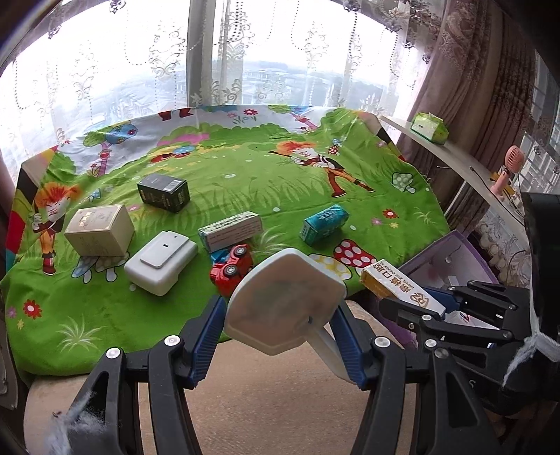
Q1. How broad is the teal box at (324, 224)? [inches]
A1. About 1.4 in.

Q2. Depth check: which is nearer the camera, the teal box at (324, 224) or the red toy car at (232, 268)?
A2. The red toy car.

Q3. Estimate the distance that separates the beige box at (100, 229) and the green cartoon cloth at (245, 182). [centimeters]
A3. About 25.2 cm.

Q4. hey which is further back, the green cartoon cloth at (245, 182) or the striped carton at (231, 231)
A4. The green cartoon cloth.

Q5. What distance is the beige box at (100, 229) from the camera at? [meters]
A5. About 0.200 m.

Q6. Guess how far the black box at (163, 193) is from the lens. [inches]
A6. About 11.0 in.

